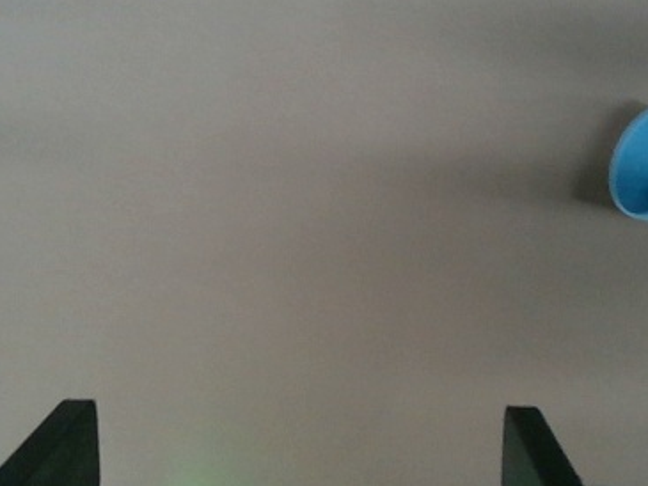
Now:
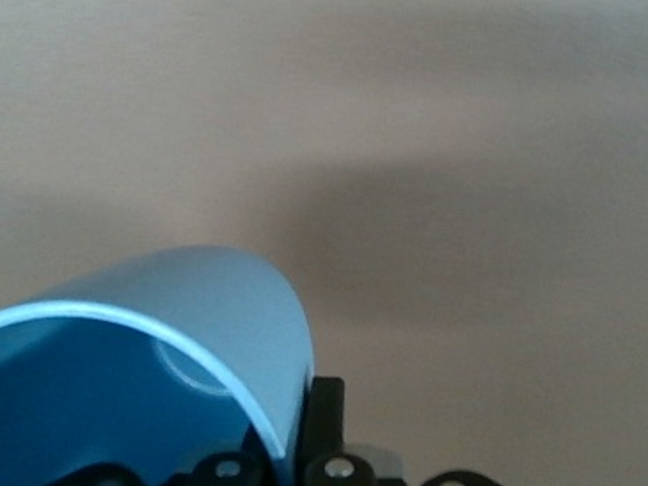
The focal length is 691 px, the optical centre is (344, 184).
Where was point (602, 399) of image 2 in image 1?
[432, 90]
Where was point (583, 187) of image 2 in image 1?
out of view
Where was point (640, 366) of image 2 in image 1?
[462, 67]
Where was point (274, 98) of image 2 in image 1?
out of view
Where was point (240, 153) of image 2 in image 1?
out of view
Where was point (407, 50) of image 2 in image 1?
out of view
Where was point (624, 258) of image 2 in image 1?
out of view
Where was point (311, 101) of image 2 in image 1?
out of view
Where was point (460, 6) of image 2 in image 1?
out of view
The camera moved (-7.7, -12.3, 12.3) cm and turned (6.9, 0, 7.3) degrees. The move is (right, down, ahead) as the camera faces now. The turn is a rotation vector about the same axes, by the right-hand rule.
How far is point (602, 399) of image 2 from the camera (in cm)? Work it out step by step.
Match in image 1: (432, 90)
Lens distortion: small
Without the rotation = (432, 90) rotated by (-6.9, 0, -7.3) degrees = (424, 163)
Disparity in y = 163 − 399 = -236 px
Pixels from centre = 163 − 184 = -21 px
Depth = (focal length × move down − pixels from centre × move ahead) / disparity = (691 × (-12.3) − (-21) × 12.3) / (-236) = (-8499.3 − (-258.3)) / (-236) = -8241 / (-236) = 34.9 cm
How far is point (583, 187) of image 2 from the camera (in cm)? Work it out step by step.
Match in image 1: out of view, so can't triangulate
Depth ≈ 31.7 cm
